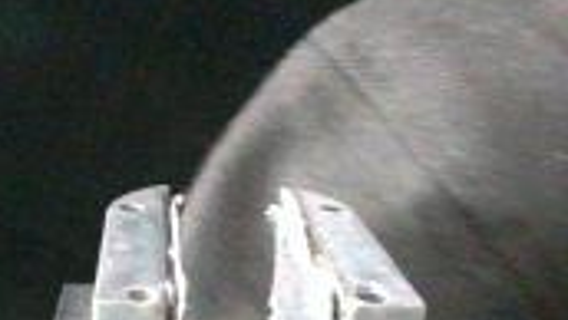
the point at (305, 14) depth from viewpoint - 140 cm
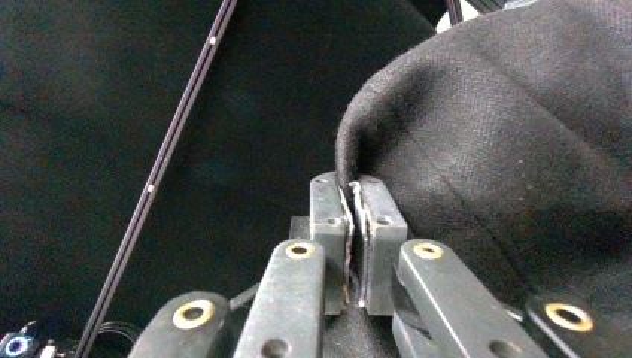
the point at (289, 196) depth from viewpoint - 132 cm
